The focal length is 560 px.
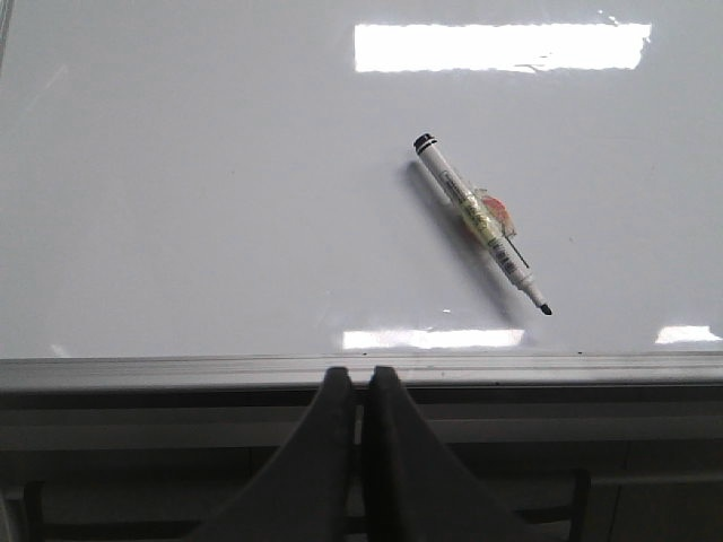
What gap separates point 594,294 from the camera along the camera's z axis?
1.200 feet

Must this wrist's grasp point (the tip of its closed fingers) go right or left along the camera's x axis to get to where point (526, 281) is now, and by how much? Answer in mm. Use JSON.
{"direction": "right", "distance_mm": 100}

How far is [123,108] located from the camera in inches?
14.49

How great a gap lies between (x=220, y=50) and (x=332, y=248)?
0.161 m

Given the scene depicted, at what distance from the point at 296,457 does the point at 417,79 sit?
352 mm

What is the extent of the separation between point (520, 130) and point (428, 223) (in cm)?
9.6

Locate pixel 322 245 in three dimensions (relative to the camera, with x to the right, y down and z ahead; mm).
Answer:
(-25, -2, 355)

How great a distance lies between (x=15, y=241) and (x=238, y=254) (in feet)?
0.433

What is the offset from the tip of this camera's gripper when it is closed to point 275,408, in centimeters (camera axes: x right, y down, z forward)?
(-5.3, 6.5, 22.5)

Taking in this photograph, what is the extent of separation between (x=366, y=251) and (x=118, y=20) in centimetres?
23.3

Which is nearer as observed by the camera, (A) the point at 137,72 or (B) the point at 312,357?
(B) the point at 312,357

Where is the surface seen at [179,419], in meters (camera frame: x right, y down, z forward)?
(-0.112, 0.105, 0.343)

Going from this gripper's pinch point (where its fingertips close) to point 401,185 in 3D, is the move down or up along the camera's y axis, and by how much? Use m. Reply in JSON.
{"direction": "up", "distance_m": 0.075}

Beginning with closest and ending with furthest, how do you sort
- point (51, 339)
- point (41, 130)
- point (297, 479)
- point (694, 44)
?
point (297, 479), point (51, 339), point (41, 130), point (694, 44)

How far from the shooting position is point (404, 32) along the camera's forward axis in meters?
0.403

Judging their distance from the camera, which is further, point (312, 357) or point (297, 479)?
point (312, 357)

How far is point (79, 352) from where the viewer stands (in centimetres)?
32.5

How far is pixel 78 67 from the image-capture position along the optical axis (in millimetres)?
373

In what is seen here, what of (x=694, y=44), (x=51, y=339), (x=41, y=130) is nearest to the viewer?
(x=51, y=339)

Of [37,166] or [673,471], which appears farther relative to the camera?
[673,471]

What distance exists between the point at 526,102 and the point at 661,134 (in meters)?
0.098

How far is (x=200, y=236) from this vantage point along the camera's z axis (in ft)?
1.146

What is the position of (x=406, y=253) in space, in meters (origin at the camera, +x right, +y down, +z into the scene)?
(0.028, 0.003, 0.360)

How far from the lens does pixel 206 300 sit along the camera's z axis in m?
0.339

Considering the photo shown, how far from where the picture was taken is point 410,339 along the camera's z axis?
34.8 cm

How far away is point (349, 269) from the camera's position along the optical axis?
1.159ft

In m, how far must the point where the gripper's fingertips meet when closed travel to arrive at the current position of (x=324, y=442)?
0.034
